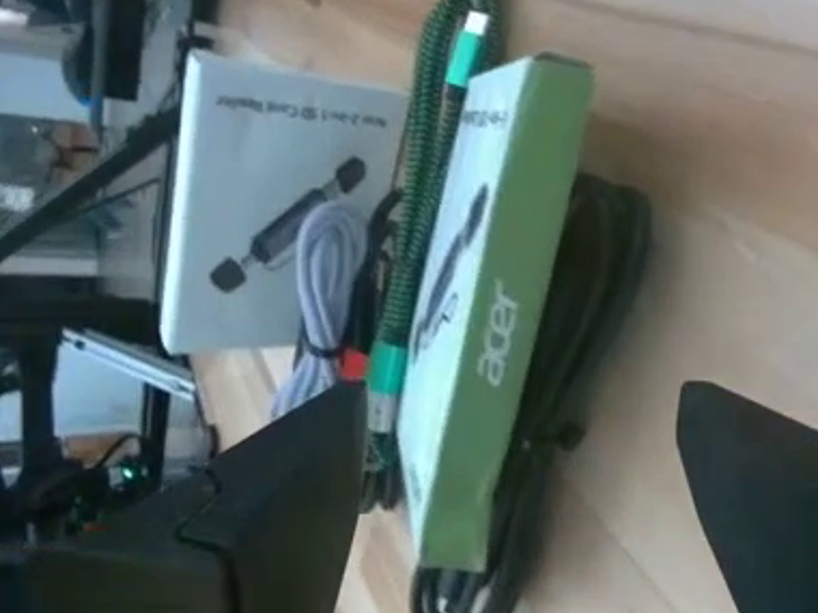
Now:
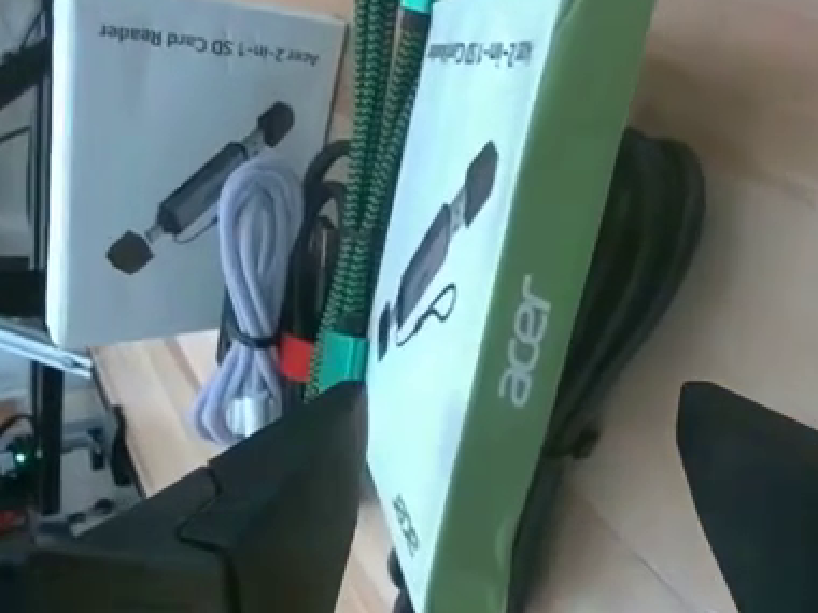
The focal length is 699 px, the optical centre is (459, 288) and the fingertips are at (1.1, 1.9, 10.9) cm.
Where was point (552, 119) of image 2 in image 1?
[515, 168]
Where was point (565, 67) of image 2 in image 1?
[524, 131]
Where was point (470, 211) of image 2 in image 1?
[468, 238]
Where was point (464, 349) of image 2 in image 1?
[456, 341]
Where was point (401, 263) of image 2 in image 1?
[431, 285]
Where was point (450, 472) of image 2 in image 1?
[442, 433]
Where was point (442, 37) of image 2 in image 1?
[469, 106]
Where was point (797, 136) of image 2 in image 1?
[721, 182]
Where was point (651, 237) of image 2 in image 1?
[607, 261]
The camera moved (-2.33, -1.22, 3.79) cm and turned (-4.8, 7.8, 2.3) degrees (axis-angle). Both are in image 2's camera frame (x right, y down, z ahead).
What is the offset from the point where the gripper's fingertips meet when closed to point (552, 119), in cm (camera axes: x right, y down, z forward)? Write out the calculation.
Match in image 1: (515, 168)
Lens distortion: small
With the camera's turn undone = (515, 168) rotated by (4.8, -7.8, -2.3) degrees = (414, 107)
Shift in x = 414 - 552 = -138 px
Pixels from centre = 414 - 459 = -45 px
Depth = (focal length × move right - pixels from centre × move ahead) / shift = (699 × (-2.33) - (-45) × 3.79) / (-138) = (-1628.67 - (-170.55)) / (-138) = -1458.12 / (-138) = 10.6 cm
Right of the camera = (x - centre x) × depth / focal length = (552 - 459) × 10.6 / 699 = 1.4 cm
Down from the camera = (y - centre y) × depth / focal length = (119 - 288) × 10.6 / 699 = -2.6 cm
Offset = (right, down, depth) - fingertips = (1.4, -2.6, 10.6) - (1.1, 1.9, 10.9) = (0.3, -4.5, -0.3) cm
Is that point where the fingertips would close? no
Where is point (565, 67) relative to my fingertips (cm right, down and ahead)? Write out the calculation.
Match in image 1: (524, 131)
Lens distortion: small
With the camera's turn undone = (524, 131) rotated by (4.8, -7.8, -2.3) degrees = (421, 68)
Shift in x = 421 - 565 = -144 px
Pixels from centre = 421 - 459 = -38 px
Depth = (focal length × move right - pixels from centre × move ahead) / shift = (699 × (-2.33) - (-38) × 3.79) / (-144) = (-1628.67 - (-144.02)) / (-144) = -1484.65 / (-144) = 10.3 cm
Right of the camera = (x - centre x) × depth / focal length = (565 - 459) × 10.3 / 699 = 1.6 cm
Down from the camera = (y - centre y) × depth / focal length = (67 - 288) × 10.3 / 699 = -3.3 cm
Offset = (right, down, depth) - fingertips = (1.6, -3.3, 10.3) - (1.1, 1.9, 10.9) = (0.5, -5.2, -0.6) cm
Is that point where the fingertips would close? no
